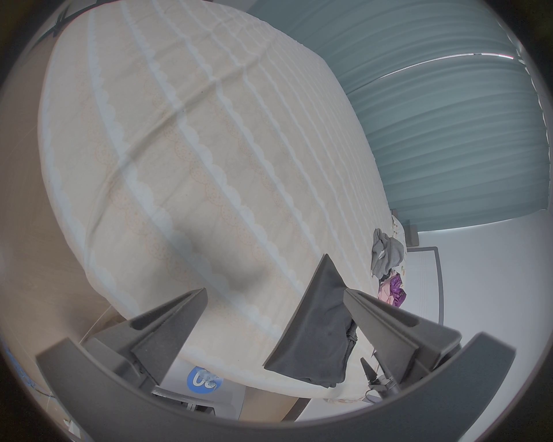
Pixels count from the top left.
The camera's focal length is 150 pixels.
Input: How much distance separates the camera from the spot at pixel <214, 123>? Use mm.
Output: The depth is 157 millimetres.
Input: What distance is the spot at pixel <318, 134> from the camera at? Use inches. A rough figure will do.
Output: I'd estimate 13 inches.
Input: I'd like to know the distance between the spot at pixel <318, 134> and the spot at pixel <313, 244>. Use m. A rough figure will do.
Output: The distance is about 0.28 metres.
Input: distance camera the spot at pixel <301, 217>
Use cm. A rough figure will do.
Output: I'd estimate 25 centimetres.
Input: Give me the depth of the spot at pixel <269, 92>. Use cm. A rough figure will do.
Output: I'd say 24 centimetres.
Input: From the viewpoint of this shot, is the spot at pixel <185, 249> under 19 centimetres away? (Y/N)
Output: Y
